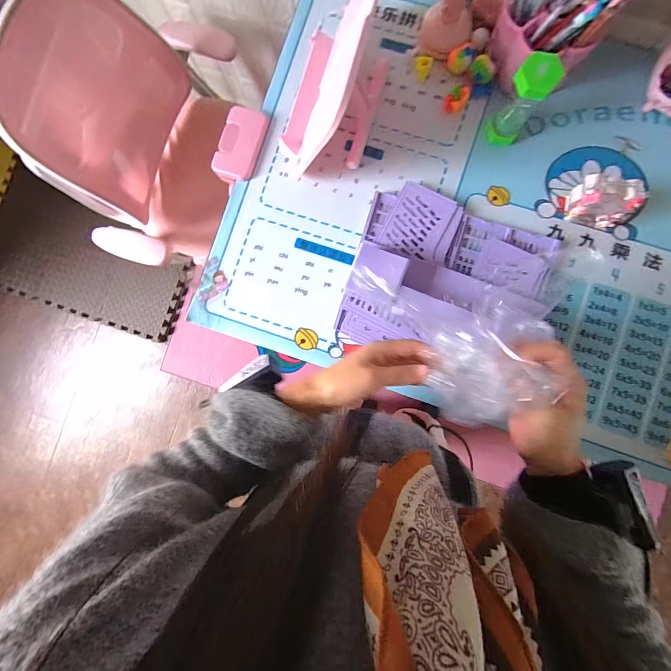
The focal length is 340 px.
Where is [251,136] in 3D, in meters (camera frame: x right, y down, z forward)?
(-0.143, -0.339, 0.574)

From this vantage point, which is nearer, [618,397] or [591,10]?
[591,10]

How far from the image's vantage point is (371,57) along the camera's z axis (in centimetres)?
55.4

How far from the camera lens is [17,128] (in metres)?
0.548

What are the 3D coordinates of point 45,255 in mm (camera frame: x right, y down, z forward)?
(-927, -255, 1079)

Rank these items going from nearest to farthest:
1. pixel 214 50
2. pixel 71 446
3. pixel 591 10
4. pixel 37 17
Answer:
pixel 591 10 < pixel 37 17 < pixel 214 50 < pixel 71 446

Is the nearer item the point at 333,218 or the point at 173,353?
the point at 333,218

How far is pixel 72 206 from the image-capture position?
1.074m

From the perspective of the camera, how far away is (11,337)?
3.509 ft

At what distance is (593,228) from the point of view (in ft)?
1.772

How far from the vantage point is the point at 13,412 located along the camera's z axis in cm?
105.7

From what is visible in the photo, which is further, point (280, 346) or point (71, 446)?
point (71, 446)

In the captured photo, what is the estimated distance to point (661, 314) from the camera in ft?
1.737

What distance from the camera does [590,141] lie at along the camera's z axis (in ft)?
1.749

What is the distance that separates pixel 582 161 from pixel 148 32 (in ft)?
2.604

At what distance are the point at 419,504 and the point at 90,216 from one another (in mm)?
1326

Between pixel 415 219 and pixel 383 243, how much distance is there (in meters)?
0.063

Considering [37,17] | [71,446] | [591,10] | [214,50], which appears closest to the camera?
[591,10]

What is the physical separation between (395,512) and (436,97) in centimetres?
62.3

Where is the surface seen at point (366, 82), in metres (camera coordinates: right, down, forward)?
(0.052, -0.415, 0.555)

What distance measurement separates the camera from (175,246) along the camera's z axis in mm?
848

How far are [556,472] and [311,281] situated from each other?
424mm

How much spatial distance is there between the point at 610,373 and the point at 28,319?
5.003 ft
